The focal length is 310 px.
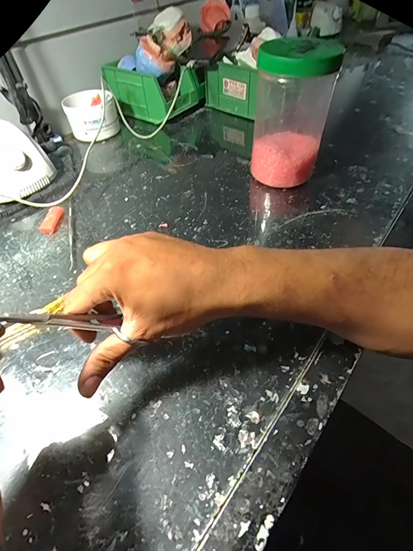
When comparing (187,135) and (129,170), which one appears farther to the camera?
(187,135)

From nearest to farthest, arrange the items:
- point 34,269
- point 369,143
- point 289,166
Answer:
point 34,269 < point 289,166 < point 369,143

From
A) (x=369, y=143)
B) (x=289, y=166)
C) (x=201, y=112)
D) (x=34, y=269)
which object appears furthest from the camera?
(x=201, y=112)

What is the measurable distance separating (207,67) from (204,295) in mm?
562

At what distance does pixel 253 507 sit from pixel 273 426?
54 millimetres

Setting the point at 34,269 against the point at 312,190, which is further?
the point at 312,190

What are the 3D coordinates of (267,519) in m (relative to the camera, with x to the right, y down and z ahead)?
(0.040, 0.159, 0.198)

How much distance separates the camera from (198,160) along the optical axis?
0.51 meters

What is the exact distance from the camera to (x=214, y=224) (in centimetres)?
40.1

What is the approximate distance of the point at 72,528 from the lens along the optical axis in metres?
0.20

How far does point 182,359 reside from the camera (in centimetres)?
27.5

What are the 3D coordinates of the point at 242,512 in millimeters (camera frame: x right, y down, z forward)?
(24, 157, 201)

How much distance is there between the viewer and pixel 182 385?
25.9 centimetres

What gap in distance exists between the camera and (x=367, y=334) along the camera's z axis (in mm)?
243

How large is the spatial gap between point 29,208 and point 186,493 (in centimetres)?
41.1

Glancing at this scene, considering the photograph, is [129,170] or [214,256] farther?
[129,170]

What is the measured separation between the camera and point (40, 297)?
0.33 meters

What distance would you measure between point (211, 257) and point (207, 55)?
69.2 centimetres

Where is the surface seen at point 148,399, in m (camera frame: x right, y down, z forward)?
(-0.049, 0.104, 0.253)

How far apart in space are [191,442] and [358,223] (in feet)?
1.04

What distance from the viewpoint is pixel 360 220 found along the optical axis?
38.5 cm

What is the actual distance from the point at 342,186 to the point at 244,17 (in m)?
0.62

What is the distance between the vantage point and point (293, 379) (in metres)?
0.26
